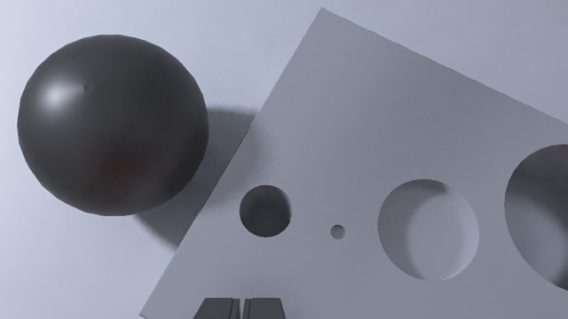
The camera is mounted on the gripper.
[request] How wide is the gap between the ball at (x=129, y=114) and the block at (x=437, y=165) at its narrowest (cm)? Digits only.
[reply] 1.1
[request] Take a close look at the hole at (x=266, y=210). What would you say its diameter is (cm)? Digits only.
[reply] 1.8
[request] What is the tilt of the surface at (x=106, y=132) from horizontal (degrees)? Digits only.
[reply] 23
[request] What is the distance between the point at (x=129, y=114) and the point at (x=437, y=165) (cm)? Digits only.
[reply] 10.8
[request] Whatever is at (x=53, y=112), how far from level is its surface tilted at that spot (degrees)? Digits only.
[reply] 23
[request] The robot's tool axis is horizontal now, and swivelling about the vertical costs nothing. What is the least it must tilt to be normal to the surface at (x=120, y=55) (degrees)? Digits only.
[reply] 65
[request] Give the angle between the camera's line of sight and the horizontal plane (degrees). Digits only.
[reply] 72
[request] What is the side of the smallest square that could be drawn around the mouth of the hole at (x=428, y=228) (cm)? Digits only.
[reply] 3.6
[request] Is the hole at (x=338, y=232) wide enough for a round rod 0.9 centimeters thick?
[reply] No
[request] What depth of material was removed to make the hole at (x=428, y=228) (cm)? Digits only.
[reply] 0.7
